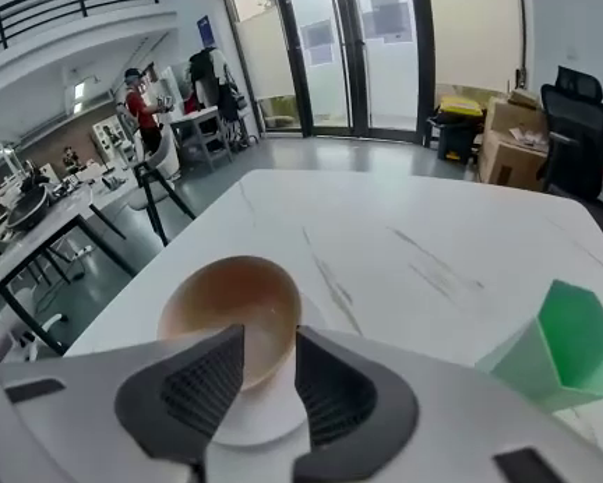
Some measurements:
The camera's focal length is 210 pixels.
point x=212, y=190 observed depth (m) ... 2.128
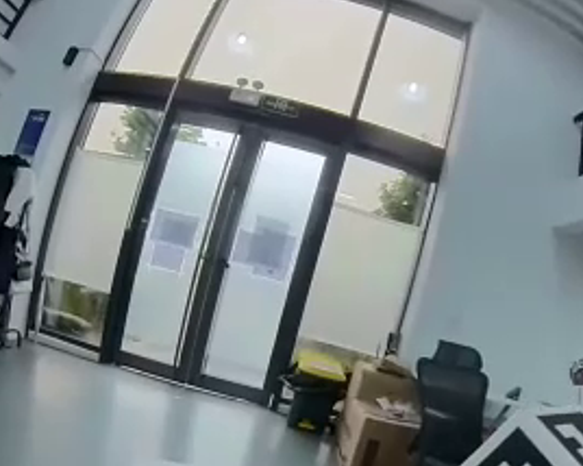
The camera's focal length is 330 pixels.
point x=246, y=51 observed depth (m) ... 3.304
